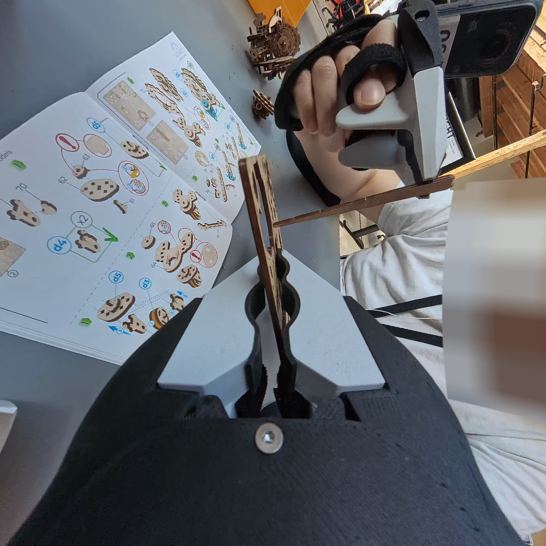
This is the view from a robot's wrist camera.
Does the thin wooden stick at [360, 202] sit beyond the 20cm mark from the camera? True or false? false
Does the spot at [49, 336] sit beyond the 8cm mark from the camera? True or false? true
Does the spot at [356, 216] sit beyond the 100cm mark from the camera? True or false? true
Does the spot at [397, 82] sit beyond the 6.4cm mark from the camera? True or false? true
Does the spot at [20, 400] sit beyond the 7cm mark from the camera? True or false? true
